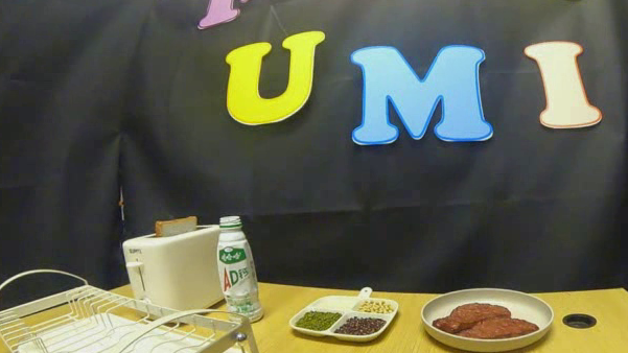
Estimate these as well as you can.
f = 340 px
What's the range from the camera to the surface at (561, 275), in mm?
Answer:
609
Report the depth value at the surface at (503, 248). [mm]
Answer:
694
does the camera sit more than 1000 mm from the surface at (125, 293)
Answer:
no
depth of the surface at (332, 14)
[mm]
Answer:
920
Check whether the distance from the camera to the surface at (510, 305) is below 200 mm.
Answer:
no
I want to know how far the surface at (619, 51) is from the camera. [mm]
Answer:
582
